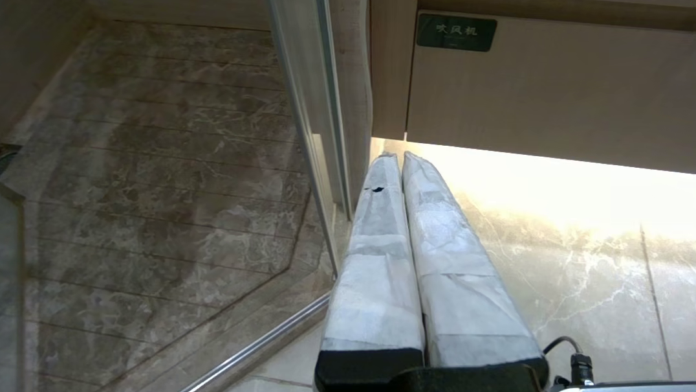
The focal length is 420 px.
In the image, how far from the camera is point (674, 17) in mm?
448

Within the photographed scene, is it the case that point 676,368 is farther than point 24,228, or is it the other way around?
point 24,228

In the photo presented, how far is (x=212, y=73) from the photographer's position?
3.474 feet

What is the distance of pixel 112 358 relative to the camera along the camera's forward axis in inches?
28.35

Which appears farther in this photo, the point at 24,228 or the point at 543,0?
the point at 24,228

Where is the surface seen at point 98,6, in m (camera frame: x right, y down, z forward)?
(-0.675, -0.514, 1.150)

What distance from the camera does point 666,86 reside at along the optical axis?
1.727ft

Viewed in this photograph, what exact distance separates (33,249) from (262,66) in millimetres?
629

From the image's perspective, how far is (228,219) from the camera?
847 millimetres

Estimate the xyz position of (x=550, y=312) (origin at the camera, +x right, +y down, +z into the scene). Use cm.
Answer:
(36.3, 20.8, 74.3)

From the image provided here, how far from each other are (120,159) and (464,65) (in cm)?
75.2

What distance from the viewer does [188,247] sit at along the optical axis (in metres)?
0.813

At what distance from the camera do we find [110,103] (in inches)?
39.90

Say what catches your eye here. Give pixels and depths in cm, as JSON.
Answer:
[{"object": "floor", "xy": [595, 260], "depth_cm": 78.2}]

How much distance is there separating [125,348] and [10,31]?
0.778 meters

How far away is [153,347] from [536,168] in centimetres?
80.9

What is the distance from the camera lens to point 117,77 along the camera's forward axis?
3.478 feet

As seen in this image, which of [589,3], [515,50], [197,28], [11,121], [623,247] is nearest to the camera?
[589,3]
